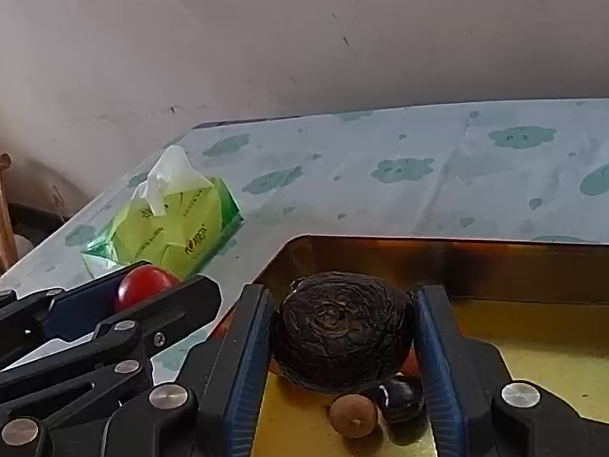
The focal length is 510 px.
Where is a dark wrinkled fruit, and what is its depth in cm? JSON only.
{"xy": [343, 329], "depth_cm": 11.2}
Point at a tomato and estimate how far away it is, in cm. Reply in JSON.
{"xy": [146, 281], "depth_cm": 18.2}
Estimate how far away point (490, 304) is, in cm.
30.5
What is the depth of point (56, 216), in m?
2.016
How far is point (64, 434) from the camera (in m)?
0.069
